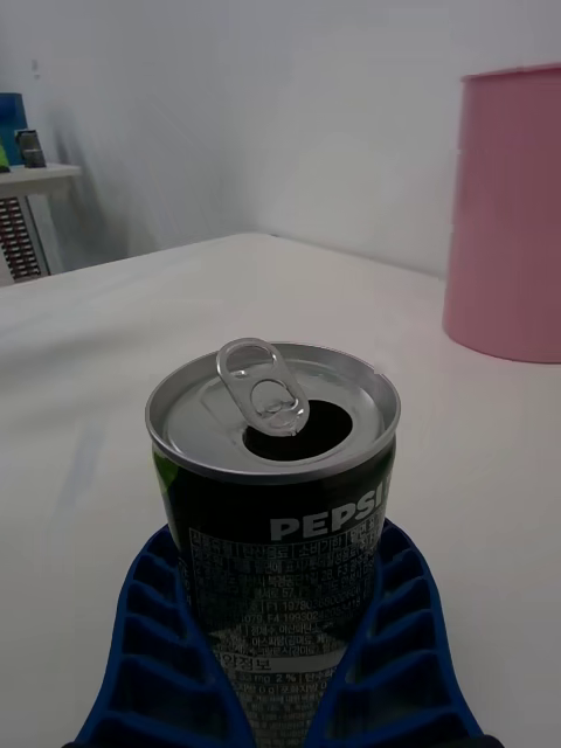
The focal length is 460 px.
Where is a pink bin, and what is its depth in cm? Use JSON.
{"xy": [505, 258], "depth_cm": 37.5}
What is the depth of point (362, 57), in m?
0.60
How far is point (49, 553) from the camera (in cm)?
25.2
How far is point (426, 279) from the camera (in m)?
0.61
